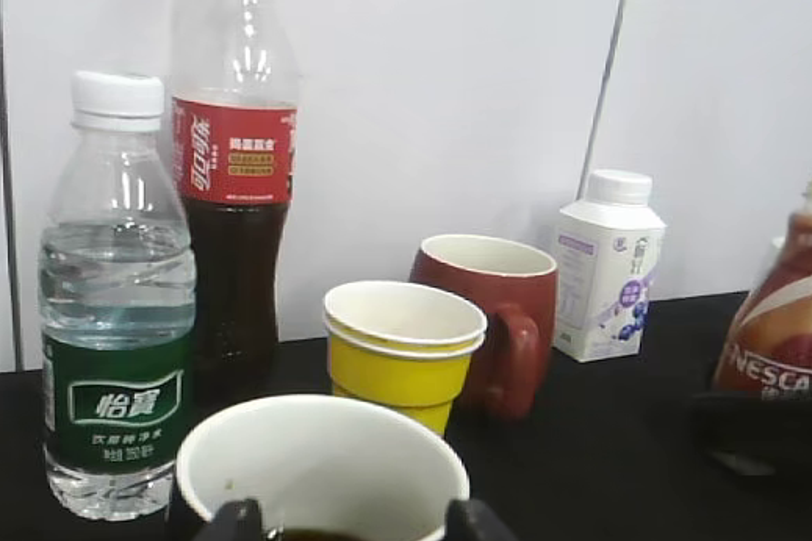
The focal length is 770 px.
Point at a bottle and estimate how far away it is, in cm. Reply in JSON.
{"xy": [118, 266], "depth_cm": 27.9}
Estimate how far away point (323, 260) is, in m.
0.497
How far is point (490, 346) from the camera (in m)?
0.404
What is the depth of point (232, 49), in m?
0.355
